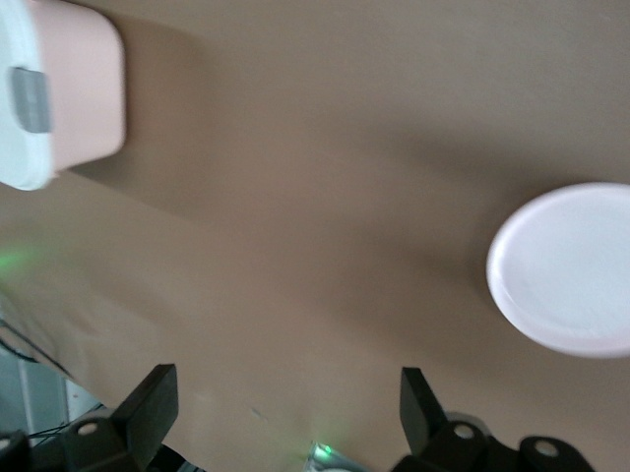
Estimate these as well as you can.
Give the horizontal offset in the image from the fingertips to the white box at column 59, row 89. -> 27.8 centimetres left.
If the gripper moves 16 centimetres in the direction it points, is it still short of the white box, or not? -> Yep.
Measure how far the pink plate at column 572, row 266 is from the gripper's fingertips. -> 36.5 centimetres.
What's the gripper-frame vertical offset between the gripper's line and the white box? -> 19.5 centimetres up.
